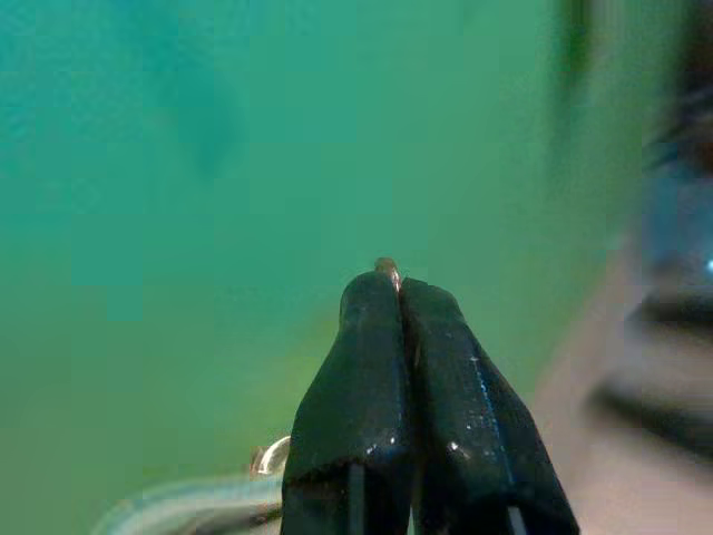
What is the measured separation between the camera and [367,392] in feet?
0.207

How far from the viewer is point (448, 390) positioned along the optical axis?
2.47 inches

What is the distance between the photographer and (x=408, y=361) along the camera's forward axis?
0.236 ft

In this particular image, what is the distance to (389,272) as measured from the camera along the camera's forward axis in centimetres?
9.7

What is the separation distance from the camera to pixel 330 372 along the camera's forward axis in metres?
0.067

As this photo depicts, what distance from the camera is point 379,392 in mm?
63

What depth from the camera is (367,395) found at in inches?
2.47

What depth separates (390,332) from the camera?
73 mm

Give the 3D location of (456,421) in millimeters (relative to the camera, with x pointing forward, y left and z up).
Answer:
(59, -13, -20)

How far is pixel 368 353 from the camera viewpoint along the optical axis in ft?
0.225
